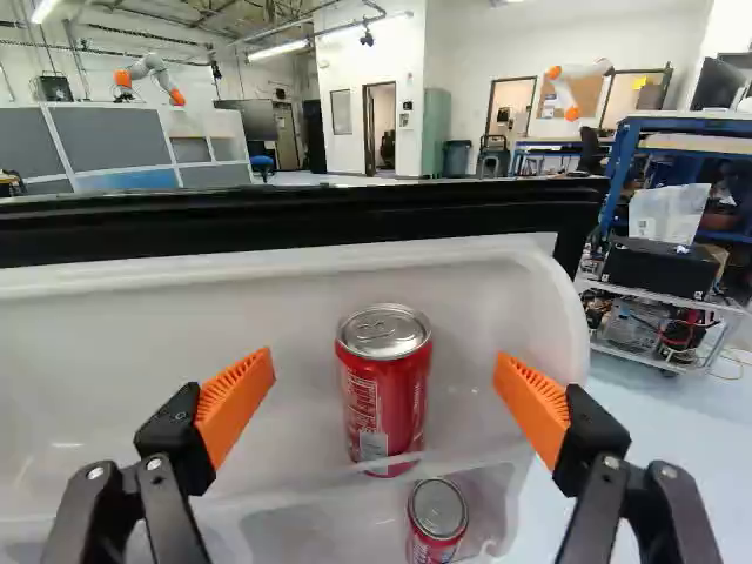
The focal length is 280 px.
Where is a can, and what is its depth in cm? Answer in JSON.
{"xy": [382, 346], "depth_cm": 15.0}
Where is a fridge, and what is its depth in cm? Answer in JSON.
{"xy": [134, 294], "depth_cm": 15.5}
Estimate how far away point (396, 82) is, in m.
6.400
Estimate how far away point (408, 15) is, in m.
5.678
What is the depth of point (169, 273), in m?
0.147
